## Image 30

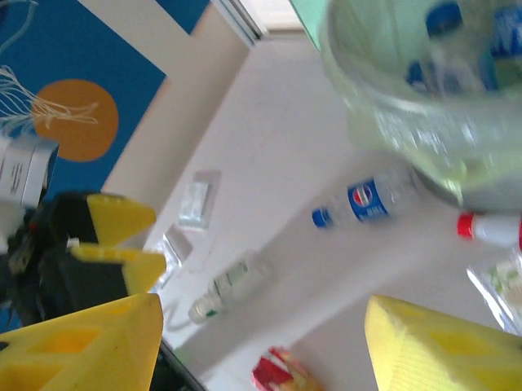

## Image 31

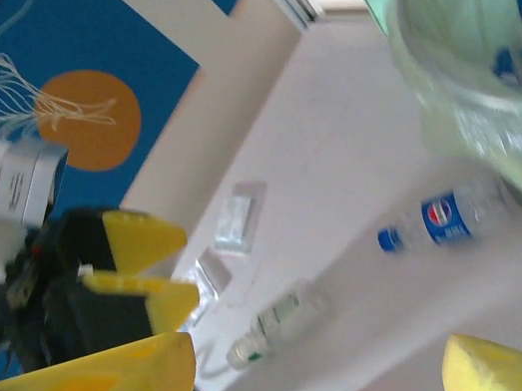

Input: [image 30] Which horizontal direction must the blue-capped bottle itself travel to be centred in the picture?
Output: left
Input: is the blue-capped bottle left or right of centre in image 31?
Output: right
